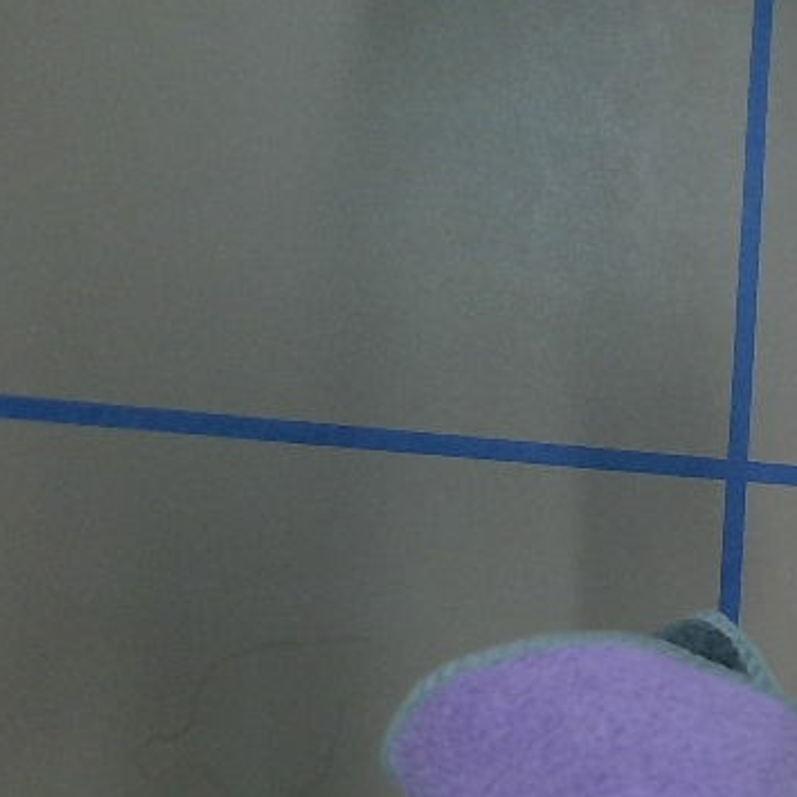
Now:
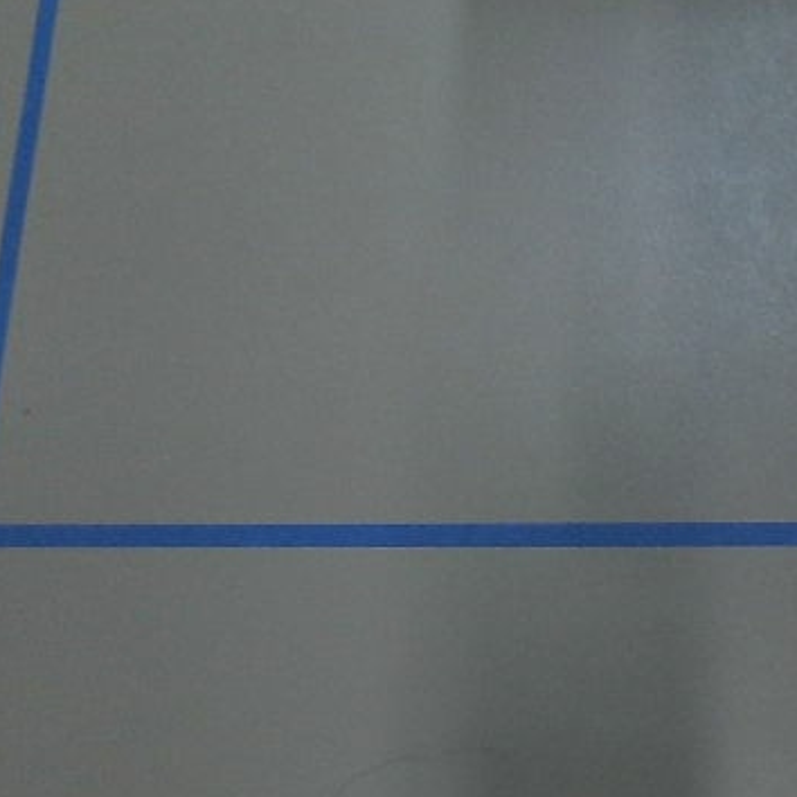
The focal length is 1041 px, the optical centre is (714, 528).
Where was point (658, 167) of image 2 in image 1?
[556, 115]
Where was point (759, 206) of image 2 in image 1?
[647, 165]
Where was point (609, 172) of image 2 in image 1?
[509, 111]
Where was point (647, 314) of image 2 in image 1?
[538, 250]
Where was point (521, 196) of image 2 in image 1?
[422, 121]
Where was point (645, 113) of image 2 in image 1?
[546, 62]
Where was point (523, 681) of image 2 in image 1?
[401, 578]
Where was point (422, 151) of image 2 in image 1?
[323, 61]
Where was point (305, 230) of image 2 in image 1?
[195, 121]
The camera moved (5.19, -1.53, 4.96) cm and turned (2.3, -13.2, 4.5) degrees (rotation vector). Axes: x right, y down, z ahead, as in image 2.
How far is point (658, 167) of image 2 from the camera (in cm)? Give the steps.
Same point in image 1: (556, 115)
Lens distortion: small
With the camera's turn undone = (556, 115) rotated by (-2.3, 13.2, -4.5) degrees = (768, 171)
Disparity in x = 768 − 658 = 110 px
Pixels from centre = 768 − 714 = 54 px
Depth = (focal length × move right − pixels from centre × move ahead) ÷ disparity = (1041 × 5.19 − 54 × 4.96) ÷ 110 = (5402.79 − 267.84) ÷ 110 = 5134.95 ÷ 110 = 46.7 cm
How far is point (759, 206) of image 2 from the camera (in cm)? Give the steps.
Same point in image 1: (647, 165)
Lens distortion: small
With the camera's turn undone = (647, 165) rotated by (-2.3, 13.2, -4.5) degrees = (861, 205)
Disparity in x = 861 − 759 = 102 px
Pixels from centre = 861 − 714 = 147 px
Depth = (focal length × move right − pixels from centre × move ahead) ÷ disparity = (1041 × 5.19 − 147 × 4.96) ÷ 102 = (5402.79 − 729.12) ÷ 102 = 4673.67 ÷ 102 = 45.8 cm
